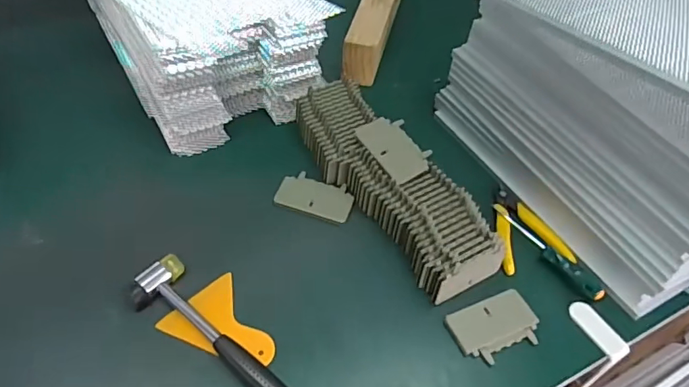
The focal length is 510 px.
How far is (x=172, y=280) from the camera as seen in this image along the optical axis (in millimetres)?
502

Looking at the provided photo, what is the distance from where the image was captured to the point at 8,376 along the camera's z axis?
432mm

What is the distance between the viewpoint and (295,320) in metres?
0.497

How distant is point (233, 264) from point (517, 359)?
0.294 metres

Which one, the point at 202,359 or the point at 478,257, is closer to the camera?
the point at 202,359

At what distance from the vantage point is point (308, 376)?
458 millimetres

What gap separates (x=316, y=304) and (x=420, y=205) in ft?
0.486

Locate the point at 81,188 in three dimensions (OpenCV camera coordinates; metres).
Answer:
(-0.300, -0.006, 0.569)

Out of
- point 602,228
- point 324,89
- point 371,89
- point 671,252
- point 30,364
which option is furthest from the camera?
point 371,89

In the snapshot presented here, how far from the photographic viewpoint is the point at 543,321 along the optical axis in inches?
20.26

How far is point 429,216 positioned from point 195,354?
0.264m

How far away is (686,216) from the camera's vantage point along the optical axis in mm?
469

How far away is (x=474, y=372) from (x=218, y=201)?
0.325 m

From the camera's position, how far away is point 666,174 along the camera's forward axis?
0.474 metres

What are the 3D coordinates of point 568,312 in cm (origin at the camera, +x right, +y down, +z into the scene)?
(22.4, 12.0, 52.7)

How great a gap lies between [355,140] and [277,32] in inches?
5.99

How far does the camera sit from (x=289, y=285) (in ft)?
1.716

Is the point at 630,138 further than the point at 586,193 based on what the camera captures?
No

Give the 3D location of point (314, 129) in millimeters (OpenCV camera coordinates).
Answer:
(-36, -75, 613)

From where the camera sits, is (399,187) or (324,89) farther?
(324,89)

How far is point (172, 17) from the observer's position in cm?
56.9

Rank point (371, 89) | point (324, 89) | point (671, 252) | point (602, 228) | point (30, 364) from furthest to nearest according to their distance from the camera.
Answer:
1. point (371, 89)
2. point (324, 89)
3. point (602, 228)
4. point (671, 252)
5. point (30, 364)

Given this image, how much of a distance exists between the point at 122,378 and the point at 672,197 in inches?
20.35
